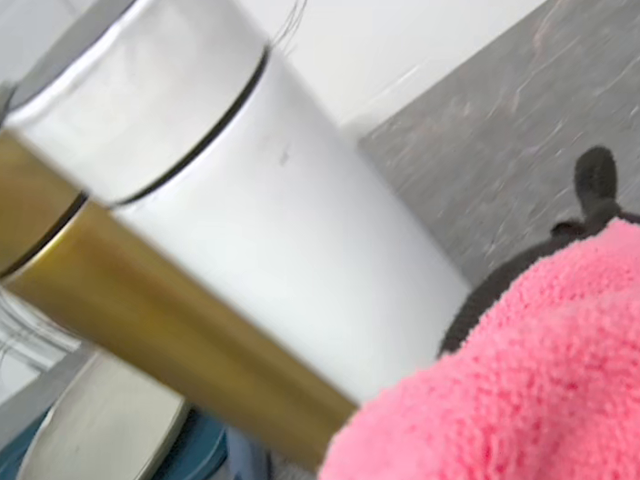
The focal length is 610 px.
Camera distance of the surface at (x=382, y=247) (mm)?
201 millimeters
The surface at (x=313, y=425) or the surface at (x=246, y=227), which one's closer?
The surface at (x=246, y=227)
Quick one: the surface at (x=482, y=368) or the surface at (x=435, y=30), which is farther out from the camera?
The surface at (x=435, y=30)
How far does the camera sit from the surface at (x=184, y=320) (mm)?
259 millimeters
Distance of the surface at (x=341, y=385) from the lens (mm)?
234 millimeters
If I drew a straight line from the surface at (x=313, y=425) to the surface at (x=246, y=227), how long would it be (mm)?
140 millimeters
